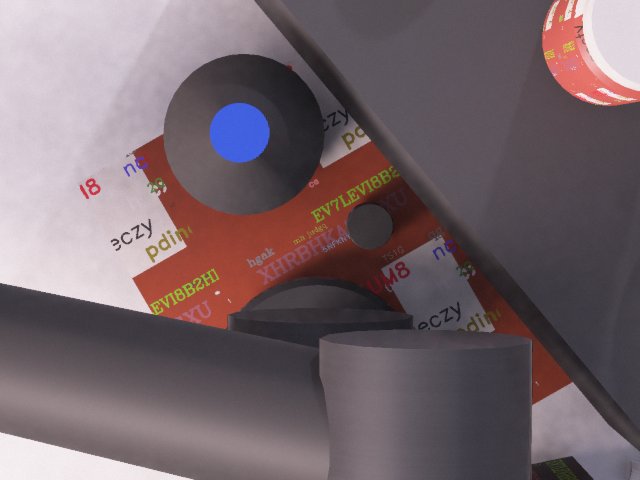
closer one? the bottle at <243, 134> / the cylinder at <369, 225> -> That's the bottle.
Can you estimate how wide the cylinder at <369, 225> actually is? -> I'd estimate 30 mm.
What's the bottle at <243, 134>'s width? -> Approximately 87 mm.
